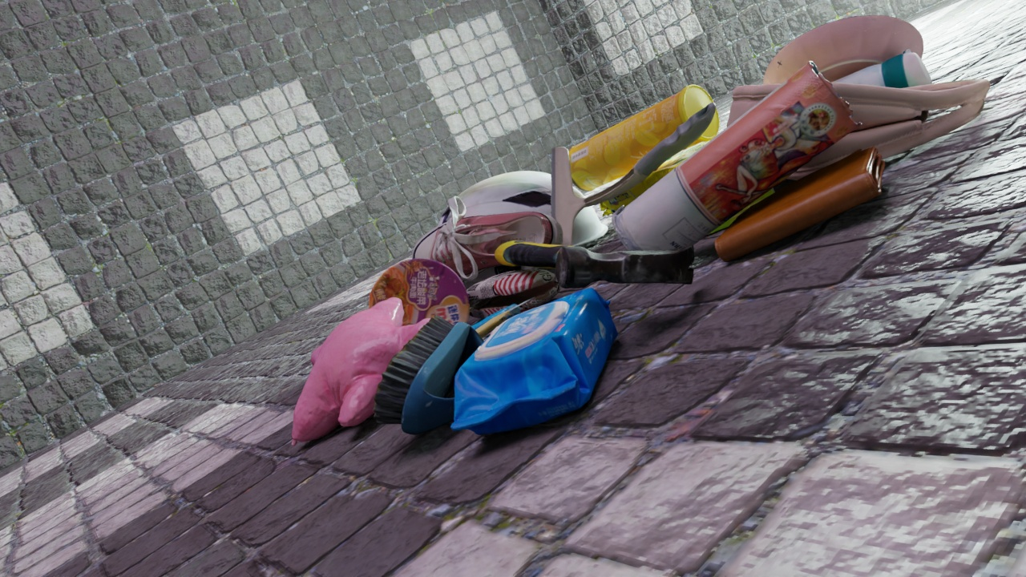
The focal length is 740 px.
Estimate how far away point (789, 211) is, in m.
0.60
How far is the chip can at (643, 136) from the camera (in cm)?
96.9
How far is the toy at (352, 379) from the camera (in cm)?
72.8
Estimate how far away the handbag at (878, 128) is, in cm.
74.2
